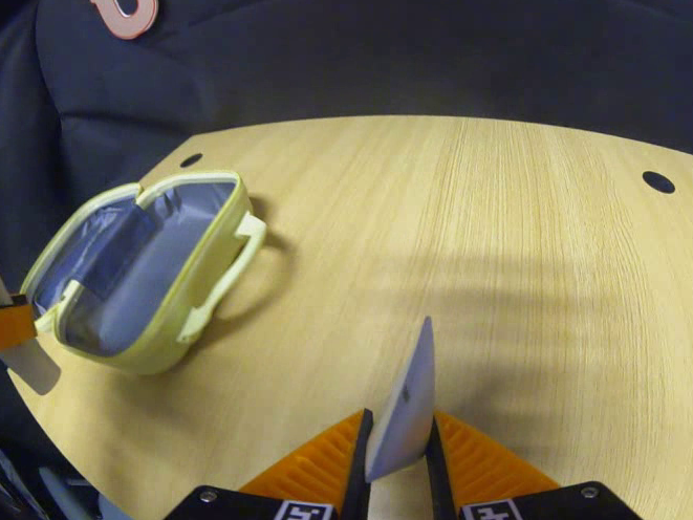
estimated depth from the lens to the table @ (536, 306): 11 in
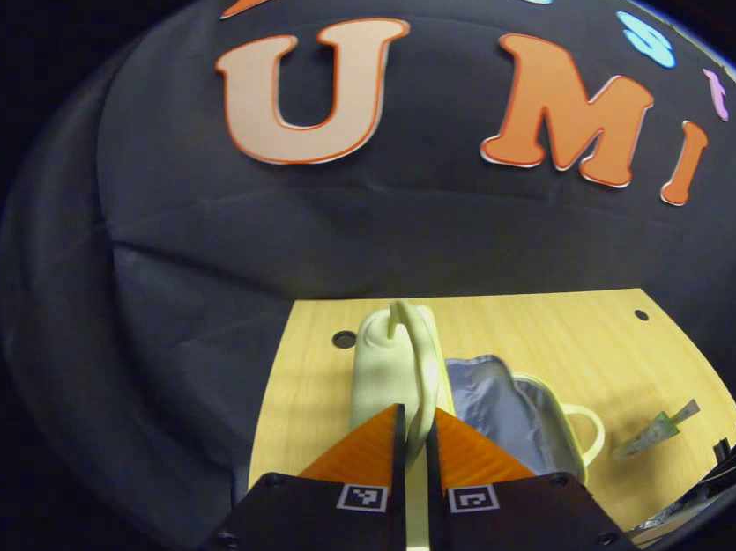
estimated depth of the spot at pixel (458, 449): 3 in
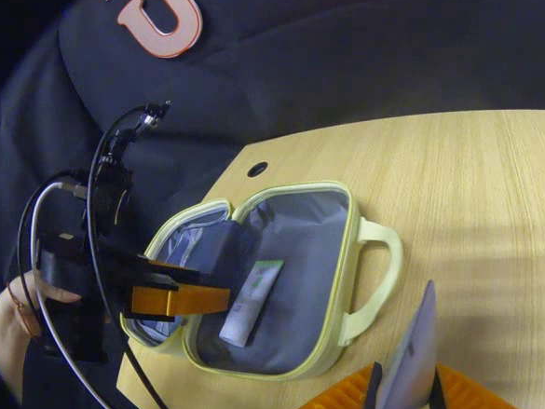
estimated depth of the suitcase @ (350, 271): 12 in
